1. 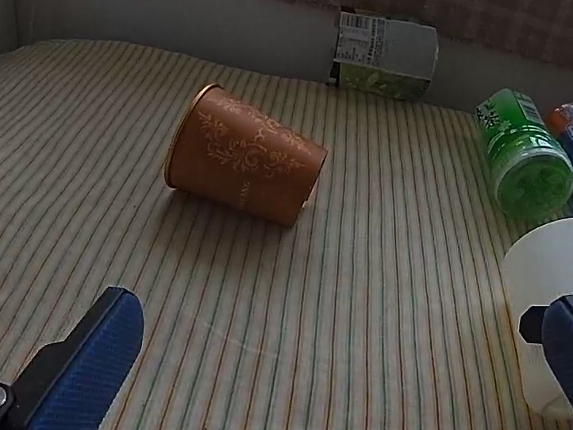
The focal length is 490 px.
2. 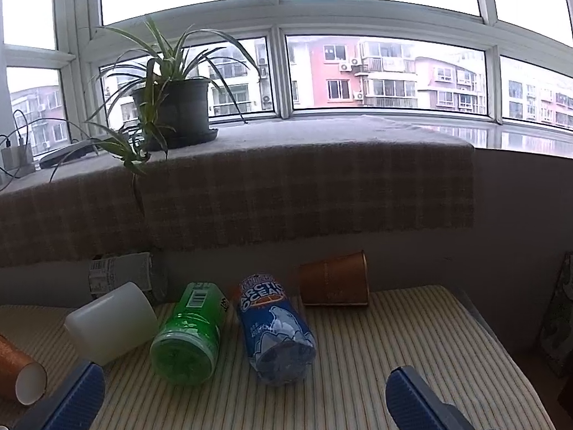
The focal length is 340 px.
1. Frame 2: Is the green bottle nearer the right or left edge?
left
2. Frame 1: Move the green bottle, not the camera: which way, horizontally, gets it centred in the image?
left
